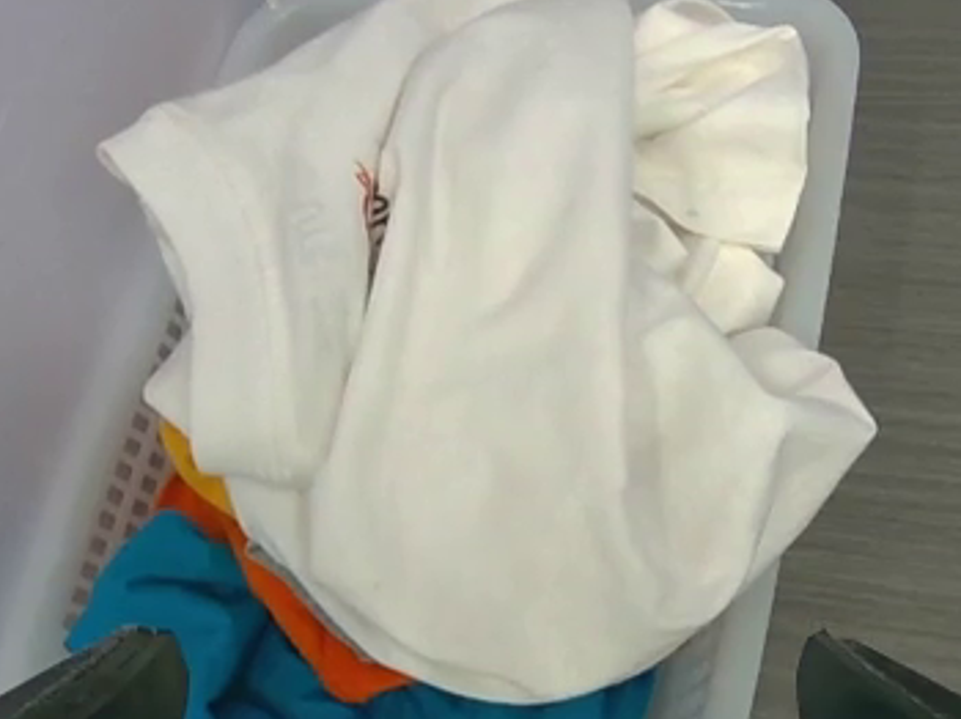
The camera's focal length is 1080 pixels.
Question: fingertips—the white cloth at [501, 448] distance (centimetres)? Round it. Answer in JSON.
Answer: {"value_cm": 16}

